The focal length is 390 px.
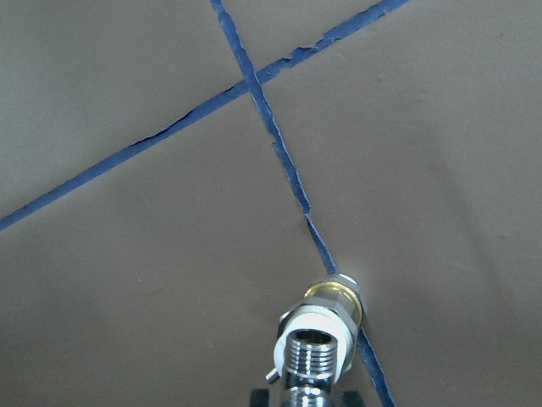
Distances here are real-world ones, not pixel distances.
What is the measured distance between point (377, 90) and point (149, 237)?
20.9cm

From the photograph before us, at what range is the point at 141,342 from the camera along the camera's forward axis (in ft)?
1.08

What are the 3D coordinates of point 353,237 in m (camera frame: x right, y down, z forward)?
(0.057, 0.025, 0.272)

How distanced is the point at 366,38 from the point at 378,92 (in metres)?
0.04

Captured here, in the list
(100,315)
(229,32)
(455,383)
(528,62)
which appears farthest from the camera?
(100,315)

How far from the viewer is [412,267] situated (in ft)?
0.86

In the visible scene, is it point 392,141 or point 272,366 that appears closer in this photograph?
point 392,141

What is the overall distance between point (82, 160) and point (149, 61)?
0.10m

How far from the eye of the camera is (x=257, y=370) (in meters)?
0.30

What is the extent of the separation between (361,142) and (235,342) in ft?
0.58

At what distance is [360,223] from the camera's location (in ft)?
0.89

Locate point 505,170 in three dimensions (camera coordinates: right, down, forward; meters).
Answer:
(0.144, -0.019, 0.242)

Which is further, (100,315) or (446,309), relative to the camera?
(100,315)

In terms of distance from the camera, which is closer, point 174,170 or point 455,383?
point 455,383

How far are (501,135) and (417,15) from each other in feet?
0.31

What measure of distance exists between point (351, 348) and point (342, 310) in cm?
1.9

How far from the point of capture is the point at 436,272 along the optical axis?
257 mm

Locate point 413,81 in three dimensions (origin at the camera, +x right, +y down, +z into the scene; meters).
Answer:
(0.092, -0.078, 0.255)

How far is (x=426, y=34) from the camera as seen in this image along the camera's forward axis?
252 mm

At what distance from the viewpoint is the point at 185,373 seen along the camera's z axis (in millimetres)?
317

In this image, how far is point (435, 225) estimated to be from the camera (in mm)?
255

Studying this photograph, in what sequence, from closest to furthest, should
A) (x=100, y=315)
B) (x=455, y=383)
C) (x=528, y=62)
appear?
1. (x=528, y=62)
2. (x=455, y=383)
3. (x=100, y=315)

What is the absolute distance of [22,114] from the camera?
0.35 m
